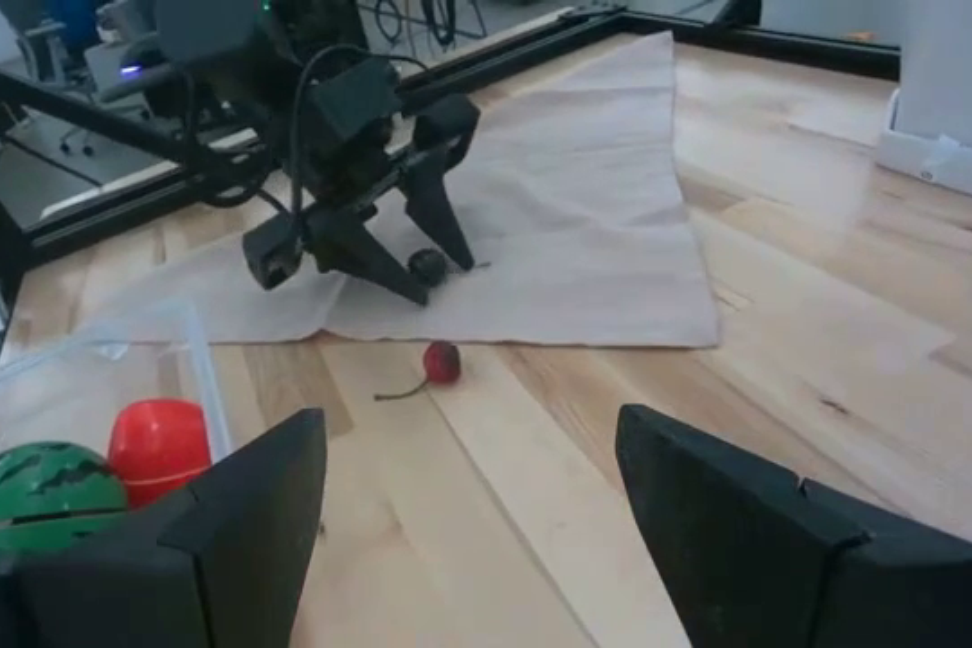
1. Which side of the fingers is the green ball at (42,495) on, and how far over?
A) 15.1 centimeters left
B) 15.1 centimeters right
A
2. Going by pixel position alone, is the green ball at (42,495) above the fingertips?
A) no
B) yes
A
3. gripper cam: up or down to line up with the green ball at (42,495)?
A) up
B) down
B
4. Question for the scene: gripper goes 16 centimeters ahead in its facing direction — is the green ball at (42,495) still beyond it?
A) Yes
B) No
B
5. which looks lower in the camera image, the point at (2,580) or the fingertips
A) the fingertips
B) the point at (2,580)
B
